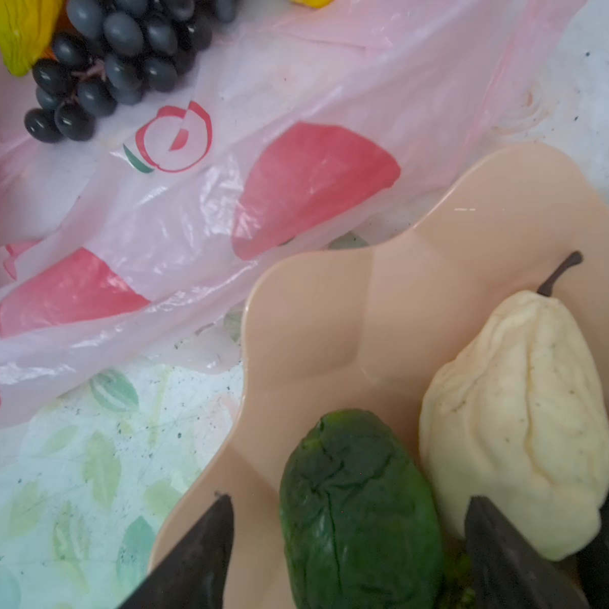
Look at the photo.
**Where does the peach dish seen at [399, 295] sit laterally compared with the fingertips? (in centimeters)**
1.8cm right

**Estimate how much forward motion is left before the fingertips draw level with the peach dish seen at [399, 295]. (in centimeters)**
6.5cm

